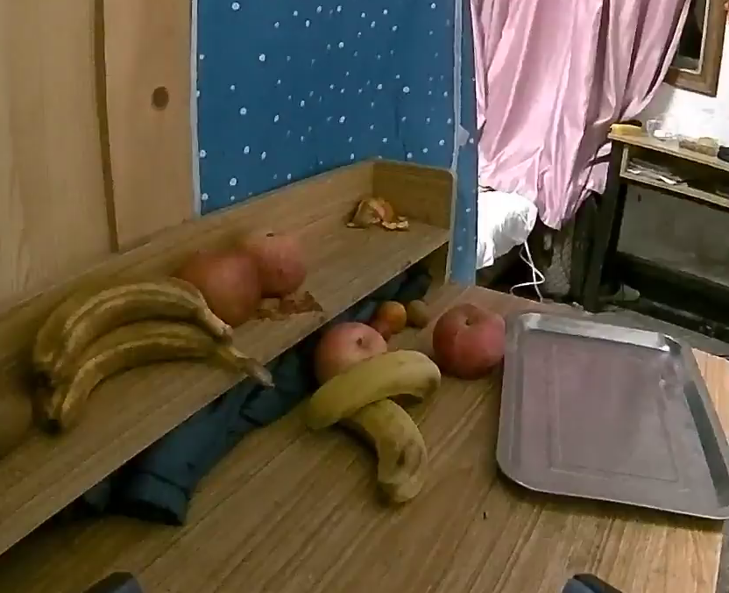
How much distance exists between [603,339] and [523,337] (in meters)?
0.093

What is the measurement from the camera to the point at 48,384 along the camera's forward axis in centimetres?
37.9

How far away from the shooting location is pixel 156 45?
18.74 inches

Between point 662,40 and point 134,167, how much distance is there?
8.018ft

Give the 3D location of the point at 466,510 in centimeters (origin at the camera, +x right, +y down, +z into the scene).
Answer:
(7.2, 14.8, 43.7)

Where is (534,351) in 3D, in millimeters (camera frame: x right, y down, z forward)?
(174, 53, 656)

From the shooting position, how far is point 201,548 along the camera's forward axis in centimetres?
39.1

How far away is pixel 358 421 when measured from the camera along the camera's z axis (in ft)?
1.623

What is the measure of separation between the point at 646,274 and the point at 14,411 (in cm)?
269.2

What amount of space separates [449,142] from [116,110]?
51.0 centimetres

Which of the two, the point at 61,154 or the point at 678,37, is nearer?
the point at 61,154

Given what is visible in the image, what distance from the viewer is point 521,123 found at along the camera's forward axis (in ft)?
8.396

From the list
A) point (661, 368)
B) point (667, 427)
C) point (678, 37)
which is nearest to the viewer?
point (667, 427)

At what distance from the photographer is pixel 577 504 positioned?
44.6cm

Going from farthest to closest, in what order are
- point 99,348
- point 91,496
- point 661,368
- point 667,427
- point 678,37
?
1. point 678,37
2. point 661,368
3. point 667,427
4. point 99,348
5. point 91,496

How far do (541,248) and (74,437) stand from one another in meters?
2.319

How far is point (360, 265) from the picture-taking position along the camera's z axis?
2.192 feet

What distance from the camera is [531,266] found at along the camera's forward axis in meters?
2.404

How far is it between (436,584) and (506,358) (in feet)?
0.924

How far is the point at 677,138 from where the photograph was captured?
7.765 feet

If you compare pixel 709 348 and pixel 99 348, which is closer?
pixel 99 348

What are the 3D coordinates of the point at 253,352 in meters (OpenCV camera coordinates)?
(-0.085, 0.042, 0.496)

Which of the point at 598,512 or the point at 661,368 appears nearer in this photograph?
the point at 598,512
